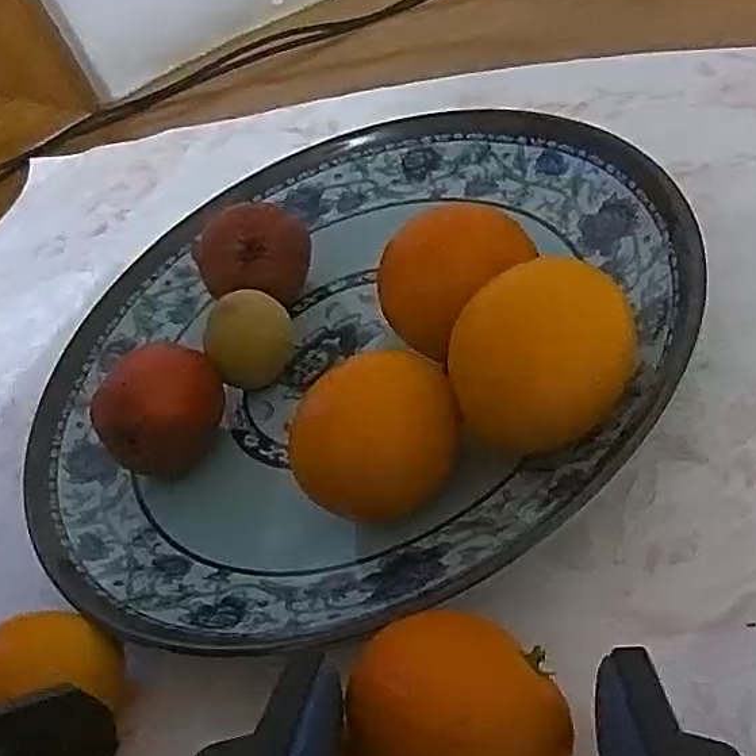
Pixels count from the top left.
Question: Before I do anything, I need to know how wide the large orange near (x=376, y=419) is. Answer in inches.
Answer: 1.3

Question: Depth check: which is nearer the camera, the brownish fruit near (x=158, y=400) or the large orange near (x=376, y=419)?
Answer: large orange

